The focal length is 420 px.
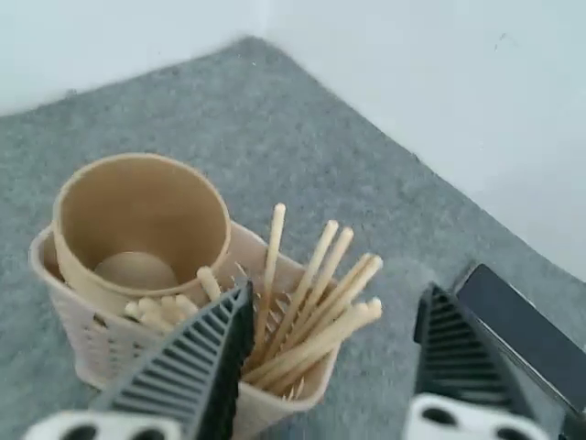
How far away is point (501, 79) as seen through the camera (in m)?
0.486

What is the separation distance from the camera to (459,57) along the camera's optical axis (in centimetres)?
49.9

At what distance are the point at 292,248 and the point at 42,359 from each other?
226 millimetres

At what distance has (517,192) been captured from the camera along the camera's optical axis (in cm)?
54.2

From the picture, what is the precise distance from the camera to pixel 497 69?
1.585ft

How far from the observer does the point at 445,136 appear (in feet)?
1.831

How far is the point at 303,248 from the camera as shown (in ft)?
1.378

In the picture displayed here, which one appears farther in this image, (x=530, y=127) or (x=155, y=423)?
(x=530, y=127)

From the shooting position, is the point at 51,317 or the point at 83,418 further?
the point at 51,317

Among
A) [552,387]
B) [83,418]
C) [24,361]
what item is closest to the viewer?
[83,418]

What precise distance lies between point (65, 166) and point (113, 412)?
1.150ft

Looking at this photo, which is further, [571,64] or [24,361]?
[571,64]

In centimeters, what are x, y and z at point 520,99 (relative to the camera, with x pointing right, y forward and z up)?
(27.6, 48.6, 13.3)

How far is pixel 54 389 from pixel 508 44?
539mm

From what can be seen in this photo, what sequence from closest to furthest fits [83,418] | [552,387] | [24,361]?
[83,418], [24,361], [552,387]

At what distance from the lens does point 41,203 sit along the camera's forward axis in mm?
350

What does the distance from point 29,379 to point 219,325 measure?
0.252 metres

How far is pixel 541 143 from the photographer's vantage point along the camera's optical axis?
499 millimetres

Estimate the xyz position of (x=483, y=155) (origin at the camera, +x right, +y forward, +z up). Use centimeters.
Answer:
(26.0, 54.2, 7.6)

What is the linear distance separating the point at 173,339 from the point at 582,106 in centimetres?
52.4

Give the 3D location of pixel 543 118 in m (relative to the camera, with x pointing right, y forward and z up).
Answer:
(0.301, 0.483, 0.111)

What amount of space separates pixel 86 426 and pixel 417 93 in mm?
560

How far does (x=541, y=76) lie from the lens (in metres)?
0.461
